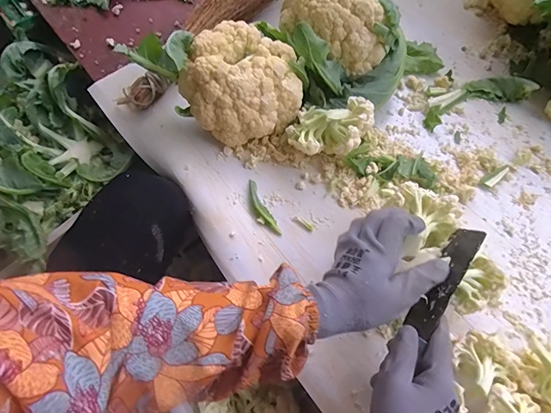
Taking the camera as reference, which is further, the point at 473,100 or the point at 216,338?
the point at 473,100

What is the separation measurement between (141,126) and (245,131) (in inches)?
7.56

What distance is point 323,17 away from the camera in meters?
0.559

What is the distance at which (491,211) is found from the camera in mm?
524

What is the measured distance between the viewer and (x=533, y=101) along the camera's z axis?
59.8 centimetres

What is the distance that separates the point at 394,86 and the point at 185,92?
1.058 ft

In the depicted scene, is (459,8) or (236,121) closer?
(236,121)

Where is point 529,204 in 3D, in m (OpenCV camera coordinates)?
(0.358, -0.003, 0.526)

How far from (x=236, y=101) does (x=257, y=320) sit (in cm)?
32.2

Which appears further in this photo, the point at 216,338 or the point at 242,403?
the point at 242,403

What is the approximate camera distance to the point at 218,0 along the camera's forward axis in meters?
0.671

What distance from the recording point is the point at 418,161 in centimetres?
54.2

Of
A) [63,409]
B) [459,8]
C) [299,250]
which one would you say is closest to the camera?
[63,409]

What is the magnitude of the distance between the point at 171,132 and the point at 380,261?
0.406 meters

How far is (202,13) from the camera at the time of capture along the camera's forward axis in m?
0.664

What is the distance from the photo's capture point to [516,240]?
0.504 metres

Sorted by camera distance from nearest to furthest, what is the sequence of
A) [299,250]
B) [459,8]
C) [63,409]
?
[63,409], [299,250], [459,8]

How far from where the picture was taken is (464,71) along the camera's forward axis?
0.640m

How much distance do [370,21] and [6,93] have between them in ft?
2.140

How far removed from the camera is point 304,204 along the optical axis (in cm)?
55.0

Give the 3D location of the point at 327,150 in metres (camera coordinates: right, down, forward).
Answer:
(0.077, -0.083, 0.557)

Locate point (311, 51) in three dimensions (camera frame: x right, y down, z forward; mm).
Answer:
(52, -225, 542)

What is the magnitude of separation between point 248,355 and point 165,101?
1.535 feet
